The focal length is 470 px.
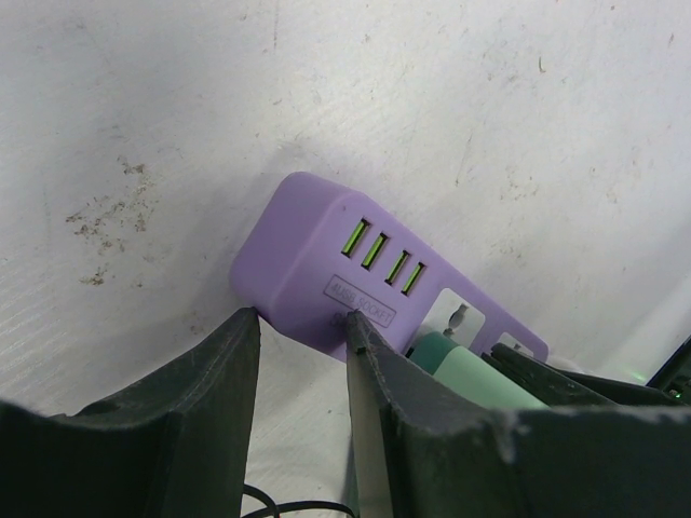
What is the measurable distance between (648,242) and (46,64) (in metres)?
0.36

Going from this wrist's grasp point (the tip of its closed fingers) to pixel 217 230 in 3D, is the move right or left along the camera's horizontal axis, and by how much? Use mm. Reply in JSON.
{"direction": "left", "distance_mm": 27}

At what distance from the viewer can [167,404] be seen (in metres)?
0.07

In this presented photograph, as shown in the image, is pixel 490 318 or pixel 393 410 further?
pixel 490 318

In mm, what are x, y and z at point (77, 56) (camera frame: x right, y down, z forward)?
(-67, -51, 113)

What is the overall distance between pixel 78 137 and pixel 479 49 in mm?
151

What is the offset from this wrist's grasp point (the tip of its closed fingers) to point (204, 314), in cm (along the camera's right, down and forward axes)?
(-3.3, 0.0, 0.6)

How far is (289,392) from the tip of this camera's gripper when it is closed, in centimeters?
5.2

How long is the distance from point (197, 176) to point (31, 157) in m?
0.04

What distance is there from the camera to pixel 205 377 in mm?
88

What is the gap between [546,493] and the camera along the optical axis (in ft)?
0.10

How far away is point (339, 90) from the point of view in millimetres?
158

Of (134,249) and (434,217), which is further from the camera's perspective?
(434,217)

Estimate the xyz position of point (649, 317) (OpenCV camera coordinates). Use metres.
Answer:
(0.235, 0.046, 0.373)

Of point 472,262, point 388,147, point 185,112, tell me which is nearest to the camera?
point 185,112

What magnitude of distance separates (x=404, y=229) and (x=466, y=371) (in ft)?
0.16

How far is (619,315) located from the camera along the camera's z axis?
1.114 feet

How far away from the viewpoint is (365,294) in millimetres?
151

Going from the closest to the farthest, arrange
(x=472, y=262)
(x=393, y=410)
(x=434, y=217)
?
1. (x=393, y=410)
2. (x=434, y=217)
3. (x=472, y=262)

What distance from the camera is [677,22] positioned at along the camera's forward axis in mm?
265

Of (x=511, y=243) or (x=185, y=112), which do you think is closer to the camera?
(x=185, y=112)

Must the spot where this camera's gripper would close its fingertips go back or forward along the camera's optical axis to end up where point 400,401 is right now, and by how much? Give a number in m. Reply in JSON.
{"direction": "back", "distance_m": 0.073}

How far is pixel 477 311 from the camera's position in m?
0.19

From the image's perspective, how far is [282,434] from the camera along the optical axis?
0.19 m

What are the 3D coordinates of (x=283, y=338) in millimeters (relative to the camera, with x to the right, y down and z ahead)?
(-24, 30, 176)
